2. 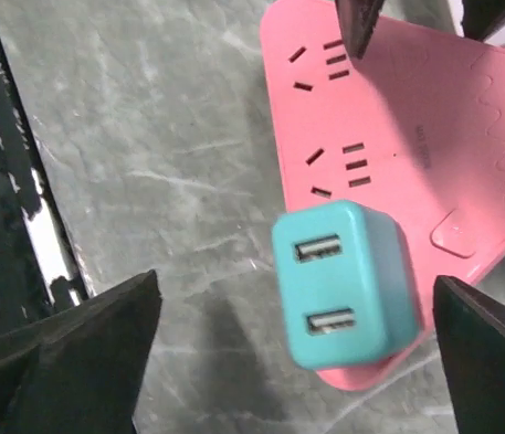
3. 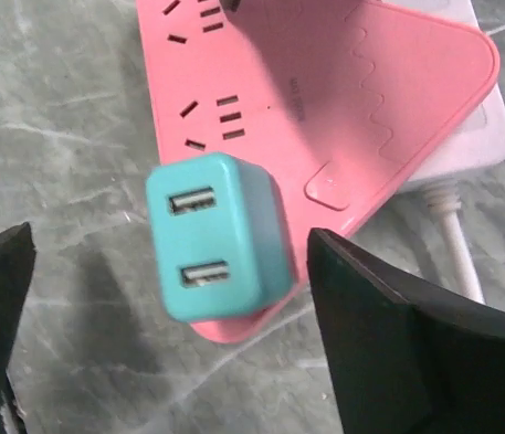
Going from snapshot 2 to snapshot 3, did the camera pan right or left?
right
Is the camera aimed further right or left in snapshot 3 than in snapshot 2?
right
